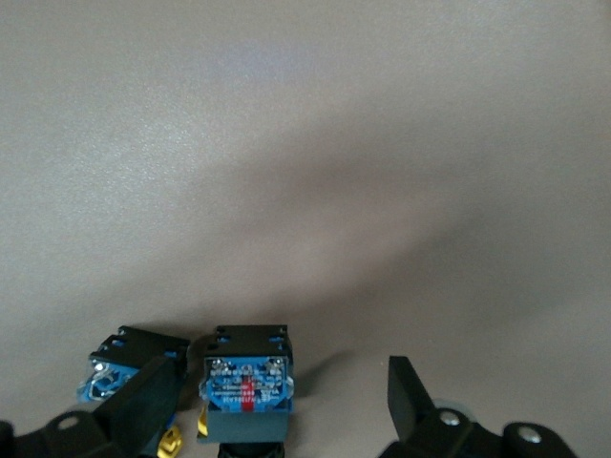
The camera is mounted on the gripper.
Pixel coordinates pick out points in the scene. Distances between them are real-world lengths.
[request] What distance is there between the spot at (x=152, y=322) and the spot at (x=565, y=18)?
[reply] about 22.1 cm
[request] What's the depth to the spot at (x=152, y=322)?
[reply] about 16.8 cm
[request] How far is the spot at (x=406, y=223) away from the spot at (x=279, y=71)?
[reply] about 8.5 cm
